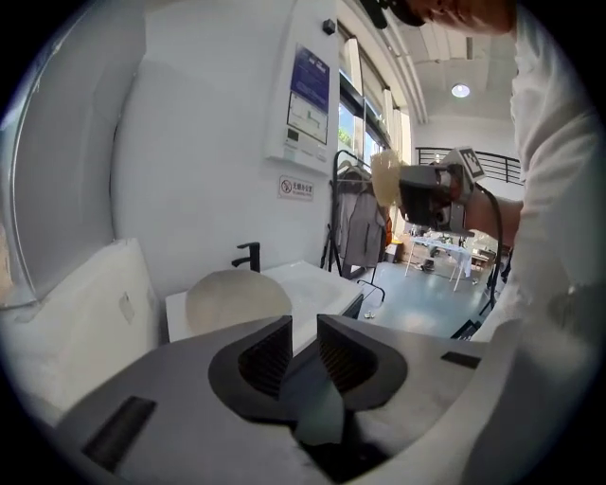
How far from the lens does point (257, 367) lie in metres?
0.064

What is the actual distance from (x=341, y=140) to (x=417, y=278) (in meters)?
2.549

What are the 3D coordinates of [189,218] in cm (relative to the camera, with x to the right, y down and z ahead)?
(-40.5, -9.6, 43.5)

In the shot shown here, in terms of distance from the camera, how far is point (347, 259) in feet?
3.647

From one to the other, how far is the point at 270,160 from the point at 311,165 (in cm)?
24.0

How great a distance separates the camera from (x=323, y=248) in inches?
38.72

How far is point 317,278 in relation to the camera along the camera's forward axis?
2.283 ft

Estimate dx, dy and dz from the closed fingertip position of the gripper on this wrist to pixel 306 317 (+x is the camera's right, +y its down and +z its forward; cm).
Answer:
(0.5, 18.3, 32.5)

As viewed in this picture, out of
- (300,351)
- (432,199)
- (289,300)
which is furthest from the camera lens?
(289,300)

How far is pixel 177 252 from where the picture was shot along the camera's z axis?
42.5 cm

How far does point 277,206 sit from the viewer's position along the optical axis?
690mm

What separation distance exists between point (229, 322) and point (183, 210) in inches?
16.22

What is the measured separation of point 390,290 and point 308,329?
6.425ft

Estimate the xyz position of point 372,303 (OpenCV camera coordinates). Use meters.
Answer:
(0.848, 0.709, 1.557)

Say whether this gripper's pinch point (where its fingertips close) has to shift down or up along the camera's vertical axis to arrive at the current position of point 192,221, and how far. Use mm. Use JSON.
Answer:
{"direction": "up", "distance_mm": 140}

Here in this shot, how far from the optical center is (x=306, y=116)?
0.612m

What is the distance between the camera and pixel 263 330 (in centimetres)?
7.7

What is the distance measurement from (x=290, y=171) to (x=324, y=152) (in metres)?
0.267

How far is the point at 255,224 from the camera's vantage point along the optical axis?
2.063 ft

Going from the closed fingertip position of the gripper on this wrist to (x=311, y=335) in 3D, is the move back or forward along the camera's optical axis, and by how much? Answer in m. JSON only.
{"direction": "forward", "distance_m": 0.253}

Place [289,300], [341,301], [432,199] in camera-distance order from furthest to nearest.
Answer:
[341,301] > [289,300] > [432,199]

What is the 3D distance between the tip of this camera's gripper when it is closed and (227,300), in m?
0.444

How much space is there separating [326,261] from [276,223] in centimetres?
49.9

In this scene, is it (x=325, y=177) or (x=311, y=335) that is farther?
(x=325, y=177)

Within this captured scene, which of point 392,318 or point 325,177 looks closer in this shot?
point 325,177

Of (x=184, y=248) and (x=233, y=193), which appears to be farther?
(x=233, y=193)

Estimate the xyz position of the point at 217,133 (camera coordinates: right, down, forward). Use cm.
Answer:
(-32.2, -42.4, 41.3)
